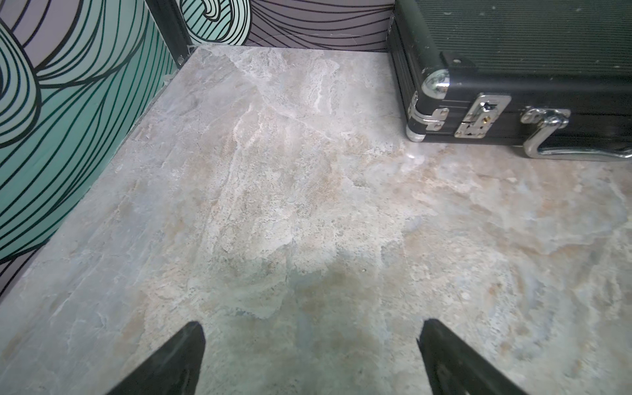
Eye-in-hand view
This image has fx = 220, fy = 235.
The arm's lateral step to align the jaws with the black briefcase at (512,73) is 0.159 m to the right.
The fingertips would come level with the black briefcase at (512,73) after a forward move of 0.137 m.
